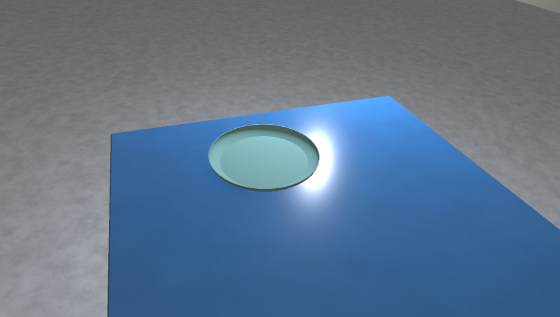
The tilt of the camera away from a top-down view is 54 degrees.
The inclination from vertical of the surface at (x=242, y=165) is 90 degrees.
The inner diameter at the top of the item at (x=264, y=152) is 174 mm.
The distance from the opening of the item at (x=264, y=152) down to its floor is 14 mm.
